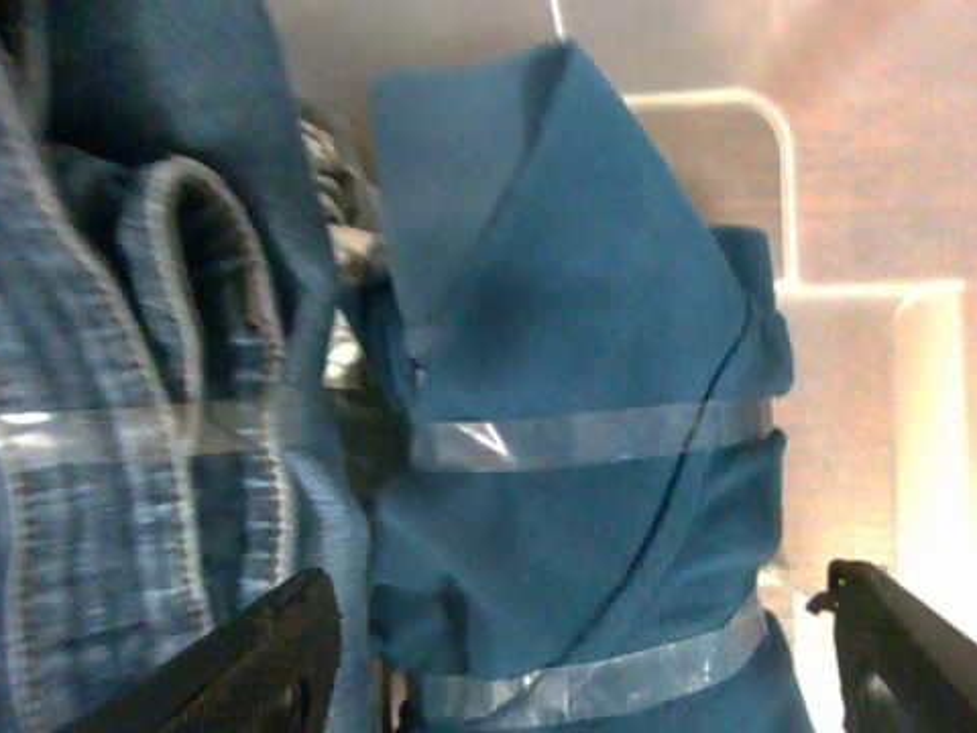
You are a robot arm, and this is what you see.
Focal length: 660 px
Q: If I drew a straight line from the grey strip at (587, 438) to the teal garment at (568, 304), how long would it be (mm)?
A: 34 mm
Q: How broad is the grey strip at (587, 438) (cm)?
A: 1.2 cm
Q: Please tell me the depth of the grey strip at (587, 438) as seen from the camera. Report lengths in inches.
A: 6.4 in
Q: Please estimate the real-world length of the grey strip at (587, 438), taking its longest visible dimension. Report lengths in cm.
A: 10.0 cm
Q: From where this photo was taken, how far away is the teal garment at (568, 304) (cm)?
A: 16.5 cm
